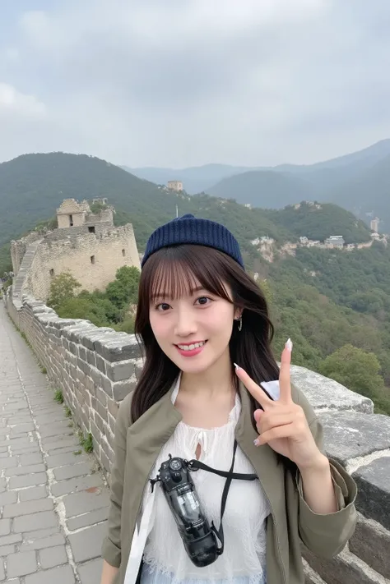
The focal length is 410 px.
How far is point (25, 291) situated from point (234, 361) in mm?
17719

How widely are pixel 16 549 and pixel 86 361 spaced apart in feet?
5.00

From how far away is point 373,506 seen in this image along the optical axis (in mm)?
1217

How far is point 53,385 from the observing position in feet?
22.5

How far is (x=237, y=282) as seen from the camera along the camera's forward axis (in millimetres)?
1380

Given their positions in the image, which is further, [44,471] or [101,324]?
[101,324]

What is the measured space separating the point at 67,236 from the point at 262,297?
22.6 m

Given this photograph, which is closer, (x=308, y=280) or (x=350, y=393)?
(x=350, y=393)

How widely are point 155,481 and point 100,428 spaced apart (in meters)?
2.44

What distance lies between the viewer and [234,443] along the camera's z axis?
1.29m

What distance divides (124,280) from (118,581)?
2300cm

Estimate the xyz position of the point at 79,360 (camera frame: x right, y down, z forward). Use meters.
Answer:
(-1.17, 0.70, 4.18)

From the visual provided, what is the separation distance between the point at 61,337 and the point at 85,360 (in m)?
1.73

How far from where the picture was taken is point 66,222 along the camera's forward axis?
1053 inches

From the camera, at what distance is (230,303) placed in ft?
4.47

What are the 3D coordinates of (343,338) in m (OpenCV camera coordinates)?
(11.21, 3.54, 31.31)

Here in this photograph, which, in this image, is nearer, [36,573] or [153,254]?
[153,254]

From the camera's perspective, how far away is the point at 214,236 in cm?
134

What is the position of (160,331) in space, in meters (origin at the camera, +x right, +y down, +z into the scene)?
(-0.11, 0.13, 1.36)

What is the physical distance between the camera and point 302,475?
113cm

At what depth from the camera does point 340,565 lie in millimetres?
1369

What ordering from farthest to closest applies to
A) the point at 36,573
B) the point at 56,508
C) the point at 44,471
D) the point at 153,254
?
the point at 44,471 → the point at 56,508 → the point at 36,573 → the point at 153,254

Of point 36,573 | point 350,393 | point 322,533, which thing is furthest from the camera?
point 36,573
